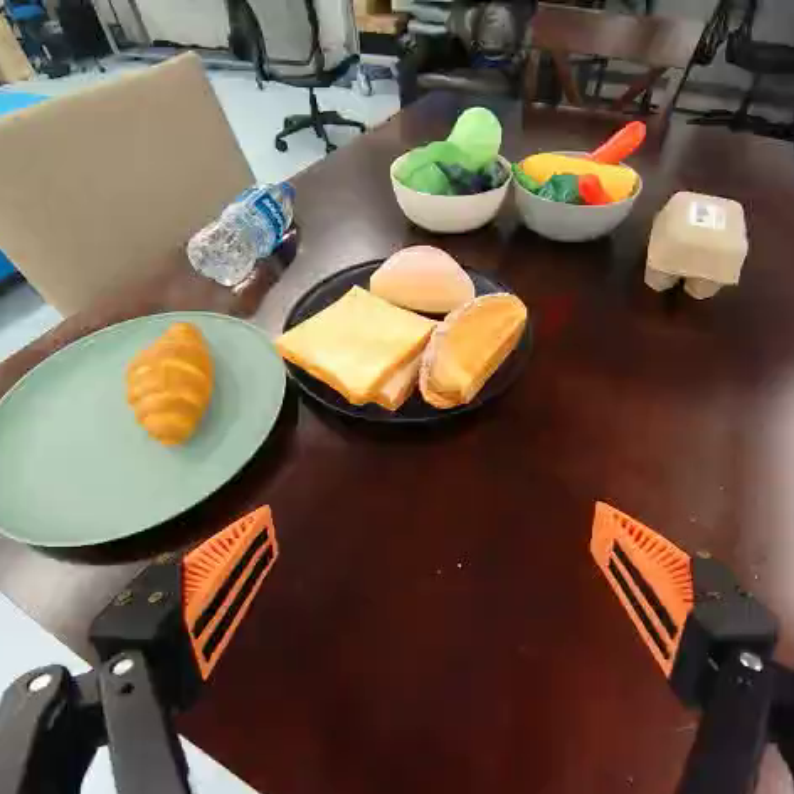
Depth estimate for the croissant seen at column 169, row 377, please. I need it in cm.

33.9

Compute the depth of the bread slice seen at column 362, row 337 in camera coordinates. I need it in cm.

37.5

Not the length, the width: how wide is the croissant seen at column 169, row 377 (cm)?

8.4

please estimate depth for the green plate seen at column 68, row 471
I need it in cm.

32.6

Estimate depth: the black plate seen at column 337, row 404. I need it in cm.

35.9

